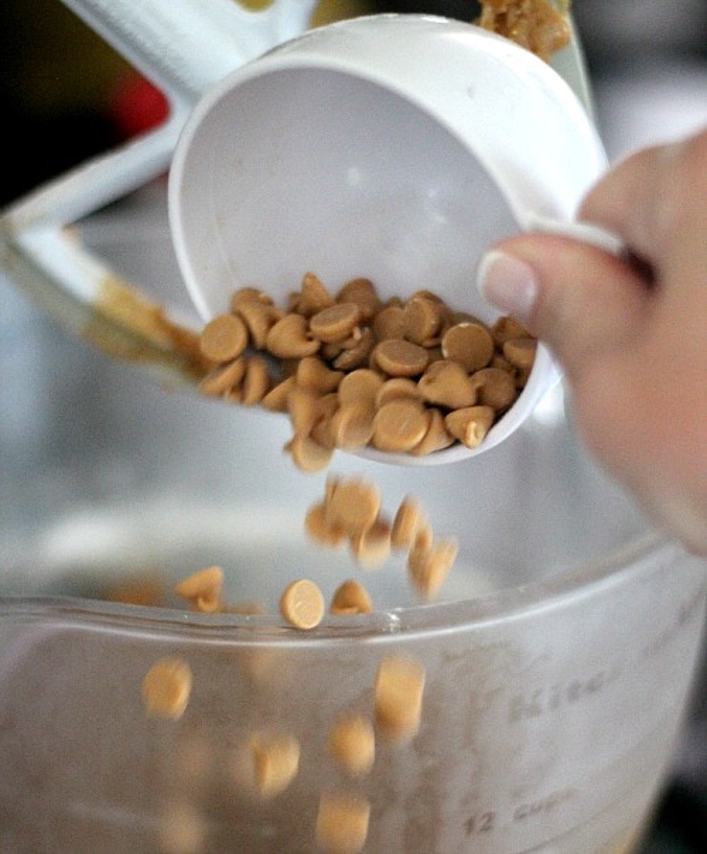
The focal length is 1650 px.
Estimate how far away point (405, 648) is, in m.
0.276
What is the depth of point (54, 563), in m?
0.432
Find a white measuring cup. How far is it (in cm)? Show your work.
Location: (378, 168)
Edges: (170, 190), (603, 151)
Size in the image = sqrt((603 - 170)^2 + (190 - 151)^2) = 435 px
Actual size: about 8.6 cm
Distance = focal length * actual size / size in the image = 1650 * 8.6 / 435 = 32.6 cm
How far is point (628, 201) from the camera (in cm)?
24.7
